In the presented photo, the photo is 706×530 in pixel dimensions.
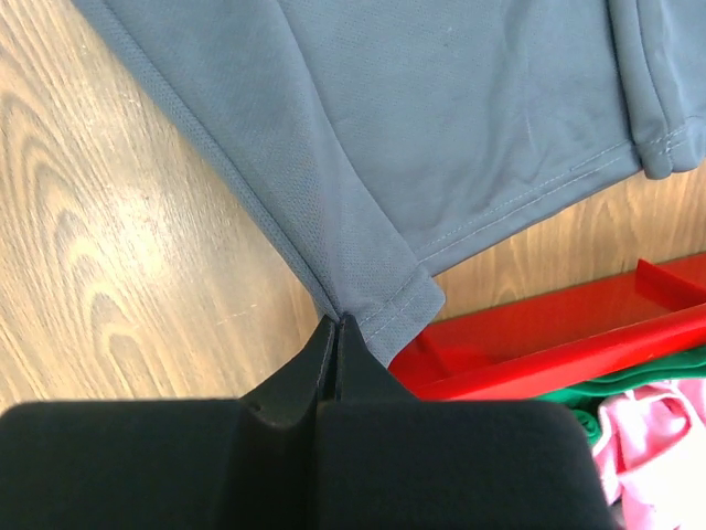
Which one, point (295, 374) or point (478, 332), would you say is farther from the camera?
point (478, 332)

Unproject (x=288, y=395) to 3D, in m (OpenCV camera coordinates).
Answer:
(-0.013, 0.024, 0.081)

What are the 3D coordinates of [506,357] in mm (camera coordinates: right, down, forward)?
(73, 43, 208)

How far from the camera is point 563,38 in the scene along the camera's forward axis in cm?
20.1

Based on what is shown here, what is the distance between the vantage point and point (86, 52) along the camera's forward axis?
0.536 ft

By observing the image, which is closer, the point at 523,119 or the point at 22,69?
the point at 22,69

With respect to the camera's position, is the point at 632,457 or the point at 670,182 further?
the point at 670,182

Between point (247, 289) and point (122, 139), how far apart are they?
88mm

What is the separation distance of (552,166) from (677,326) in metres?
0.097

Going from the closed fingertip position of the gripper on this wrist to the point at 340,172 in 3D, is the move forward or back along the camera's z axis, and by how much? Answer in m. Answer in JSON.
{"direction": "forward", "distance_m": 0.023}

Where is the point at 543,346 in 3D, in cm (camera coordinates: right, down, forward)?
(9.3, 3.9, 21.3)

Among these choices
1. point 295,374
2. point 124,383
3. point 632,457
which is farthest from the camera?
point 124,383

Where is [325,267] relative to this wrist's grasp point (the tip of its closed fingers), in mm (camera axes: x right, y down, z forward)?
(-5, -19, 6)

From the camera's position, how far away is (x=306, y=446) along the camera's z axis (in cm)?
5.3

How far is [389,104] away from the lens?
0.197 m

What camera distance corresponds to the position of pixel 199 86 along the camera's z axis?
0.154m

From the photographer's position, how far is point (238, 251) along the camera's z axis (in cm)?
21.1

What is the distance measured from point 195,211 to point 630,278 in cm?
25.3

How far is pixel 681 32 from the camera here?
21.4cm

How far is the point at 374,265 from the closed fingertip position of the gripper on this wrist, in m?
0.035

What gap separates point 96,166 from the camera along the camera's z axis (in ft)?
0.593

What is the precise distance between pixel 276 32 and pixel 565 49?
0.138 metres

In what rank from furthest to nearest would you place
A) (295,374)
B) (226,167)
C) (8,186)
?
(8,186)
(226,167)
(295,374)

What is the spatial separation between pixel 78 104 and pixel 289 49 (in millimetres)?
88

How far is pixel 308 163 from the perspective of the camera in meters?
0.159

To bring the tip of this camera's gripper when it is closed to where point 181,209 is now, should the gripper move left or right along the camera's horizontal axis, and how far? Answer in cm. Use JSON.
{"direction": "left", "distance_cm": 7.3}

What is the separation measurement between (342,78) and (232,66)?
51 millimetres
